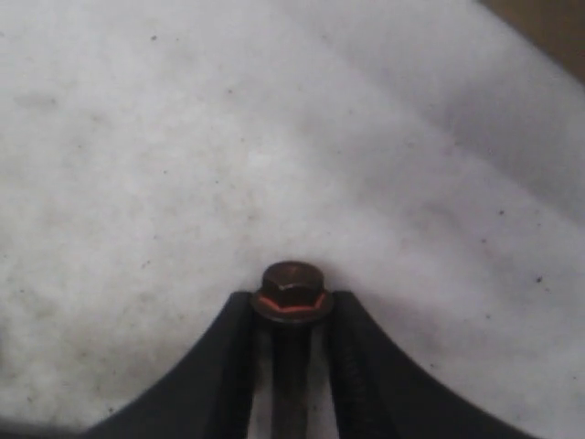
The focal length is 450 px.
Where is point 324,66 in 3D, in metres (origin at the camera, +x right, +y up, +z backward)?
(0.008, 0.031, -0.106)

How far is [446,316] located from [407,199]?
0.03 m

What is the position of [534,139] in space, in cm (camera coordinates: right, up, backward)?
(5.8, 1.4, -11.0)

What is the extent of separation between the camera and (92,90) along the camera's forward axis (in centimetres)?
10.6

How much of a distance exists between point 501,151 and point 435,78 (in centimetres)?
2.4

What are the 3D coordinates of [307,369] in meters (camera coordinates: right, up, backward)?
(0.004, -0.042, -0.111)

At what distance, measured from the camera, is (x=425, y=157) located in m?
0.11

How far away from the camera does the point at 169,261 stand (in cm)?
11.4

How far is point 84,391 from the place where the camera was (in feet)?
0.40

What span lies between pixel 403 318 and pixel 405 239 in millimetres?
22

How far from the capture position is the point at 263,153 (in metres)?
0.11

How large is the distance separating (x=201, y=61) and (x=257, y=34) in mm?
15

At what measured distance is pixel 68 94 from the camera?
10.6 cm

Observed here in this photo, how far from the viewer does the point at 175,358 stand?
0.391 ft

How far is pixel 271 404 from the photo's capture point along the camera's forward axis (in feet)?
0.39

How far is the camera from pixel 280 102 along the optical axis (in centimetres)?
10.7

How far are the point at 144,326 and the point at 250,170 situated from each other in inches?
1.96
